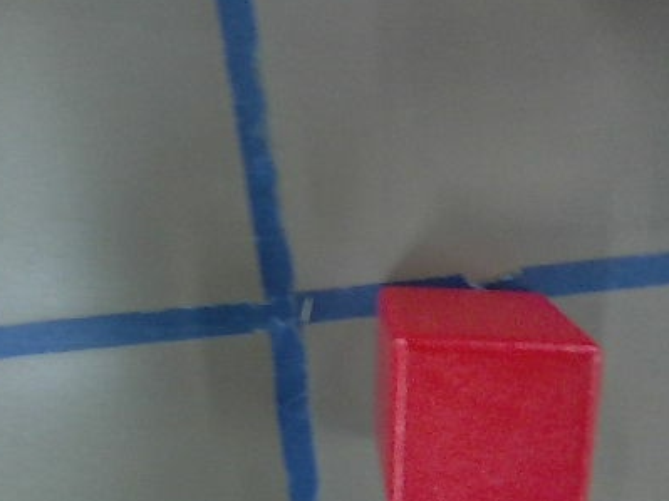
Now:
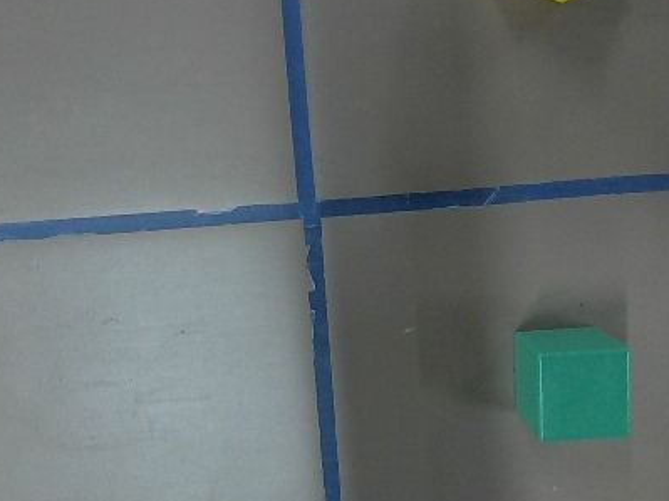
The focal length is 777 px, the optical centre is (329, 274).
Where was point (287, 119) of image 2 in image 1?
out of view
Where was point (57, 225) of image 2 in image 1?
out of view
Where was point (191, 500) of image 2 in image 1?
out of view
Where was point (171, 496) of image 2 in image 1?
out of view
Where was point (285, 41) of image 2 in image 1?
out of view
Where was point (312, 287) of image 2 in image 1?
out of view
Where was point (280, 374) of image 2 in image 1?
out of view
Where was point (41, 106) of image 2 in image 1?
out of view
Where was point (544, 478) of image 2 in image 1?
out of view
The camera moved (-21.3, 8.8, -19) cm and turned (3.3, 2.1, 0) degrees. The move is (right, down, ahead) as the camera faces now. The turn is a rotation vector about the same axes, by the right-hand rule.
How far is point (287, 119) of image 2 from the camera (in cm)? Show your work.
Match in image 1: out of view, so can't triangulate
Depth ~ 42.9 cm
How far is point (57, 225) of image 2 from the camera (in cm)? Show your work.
Match in image 1: out of view, so can't triangulate
Depth ~ 43.6 cm
